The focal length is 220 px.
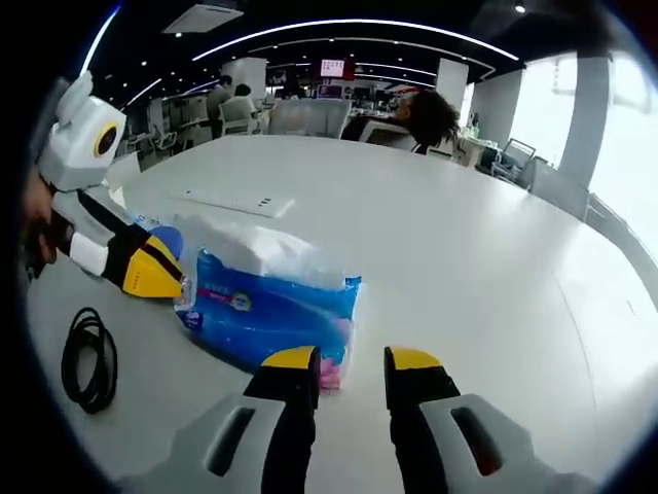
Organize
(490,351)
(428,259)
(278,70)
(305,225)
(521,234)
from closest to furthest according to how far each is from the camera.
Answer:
(490,351) < (428,259) < (305,225) < (521,234) < (278,70)

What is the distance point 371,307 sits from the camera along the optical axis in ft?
0.627

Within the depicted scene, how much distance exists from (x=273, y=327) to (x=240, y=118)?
10.226 ft

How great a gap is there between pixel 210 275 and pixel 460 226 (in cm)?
34.5

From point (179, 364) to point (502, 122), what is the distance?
416.8 centimetres

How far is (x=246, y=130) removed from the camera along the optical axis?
2.364 m

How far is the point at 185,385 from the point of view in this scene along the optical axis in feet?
0.351

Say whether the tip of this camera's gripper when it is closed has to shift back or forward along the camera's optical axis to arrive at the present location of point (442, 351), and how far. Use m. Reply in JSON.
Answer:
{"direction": "forward", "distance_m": 0.030}

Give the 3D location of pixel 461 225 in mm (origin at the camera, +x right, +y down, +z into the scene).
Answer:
(188, -42, 327)

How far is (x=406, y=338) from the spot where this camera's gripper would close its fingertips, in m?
0.058

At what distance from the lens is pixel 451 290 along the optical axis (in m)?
0.213

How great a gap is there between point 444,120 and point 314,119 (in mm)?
603

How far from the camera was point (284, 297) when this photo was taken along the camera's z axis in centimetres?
13.7

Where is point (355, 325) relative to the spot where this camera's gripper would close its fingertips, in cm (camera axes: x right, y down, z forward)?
(-0.5, 0.7, 4.7)

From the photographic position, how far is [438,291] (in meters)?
0.211

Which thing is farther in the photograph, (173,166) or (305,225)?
(173,166)

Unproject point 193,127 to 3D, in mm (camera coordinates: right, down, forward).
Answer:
(-2849, -2287, 2774)

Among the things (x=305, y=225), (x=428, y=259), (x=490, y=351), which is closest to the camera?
(x=490, y=351)

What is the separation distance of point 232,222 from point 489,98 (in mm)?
4741

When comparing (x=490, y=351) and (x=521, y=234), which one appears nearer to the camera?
(x=490, y=351)

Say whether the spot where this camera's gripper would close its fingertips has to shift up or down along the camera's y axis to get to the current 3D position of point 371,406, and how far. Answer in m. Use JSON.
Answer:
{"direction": "down", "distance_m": 0.051}

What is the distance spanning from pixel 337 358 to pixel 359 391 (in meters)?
0.034

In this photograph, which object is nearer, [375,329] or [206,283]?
[206,283]

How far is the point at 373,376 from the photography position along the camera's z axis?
14.0 centimetres

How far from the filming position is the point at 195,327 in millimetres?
128

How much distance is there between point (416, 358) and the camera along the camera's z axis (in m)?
0.089

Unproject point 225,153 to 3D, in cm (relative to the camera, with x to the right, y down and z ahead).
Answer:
(-40.1, -31.8, 58.1)
